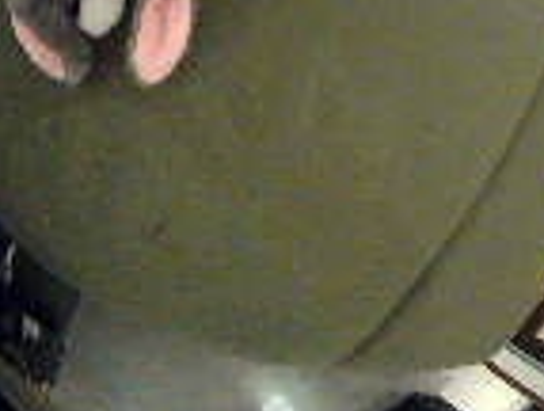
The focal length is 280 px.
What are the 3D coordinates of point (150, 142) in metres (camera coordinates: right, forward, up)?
(-0.092, 0.221, 0.038)

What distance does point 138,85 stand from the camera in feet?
0.651

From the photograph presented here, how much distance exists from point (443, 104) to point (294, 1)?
181mm

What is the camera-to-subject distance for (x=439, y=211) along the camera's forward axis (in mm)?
309

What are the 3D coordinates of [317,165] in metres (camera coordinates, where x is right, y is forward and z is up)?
(0.038, 0.248, 0.033)

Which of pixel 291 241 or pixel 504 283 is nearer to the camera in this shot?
pixel 291 241

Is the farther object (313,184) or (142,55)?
(313,184)

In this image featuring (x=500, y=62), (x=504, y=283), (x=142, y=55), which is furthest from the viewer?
(x=504, y=283)

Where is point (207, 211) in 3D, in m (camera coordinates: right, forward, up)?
(-0.052, 0.255, -0.007)

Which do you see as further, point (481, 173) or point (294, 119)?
point (481, 173)

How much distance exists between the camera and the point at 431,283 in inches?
14.60

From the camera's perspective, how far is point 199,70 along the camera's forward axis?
197 mm

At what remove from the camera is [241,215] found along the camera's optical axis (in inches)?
10.30

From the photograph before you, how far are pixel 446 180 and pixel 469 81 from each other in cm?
11.7

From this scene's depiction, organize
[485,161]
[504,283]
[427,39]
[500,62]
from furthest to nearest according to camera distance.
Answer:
1. [504,283]
2. [485,161]
3. [500,62]
4. [427,39]

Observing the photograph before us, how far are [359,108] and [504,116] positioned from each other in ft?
0.686

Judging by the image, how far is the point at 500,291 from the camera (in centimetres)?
45.8

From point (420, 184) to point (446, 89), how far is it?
0.106 meters

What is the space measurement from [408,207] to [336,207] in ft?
0.277

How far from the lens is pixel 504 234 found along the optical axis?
37.2 centimetres

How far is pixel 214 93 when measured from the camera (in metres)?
0.207

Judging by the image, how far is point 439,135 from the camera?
257mm

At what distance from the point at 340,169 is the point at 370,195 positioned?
0.046 metres
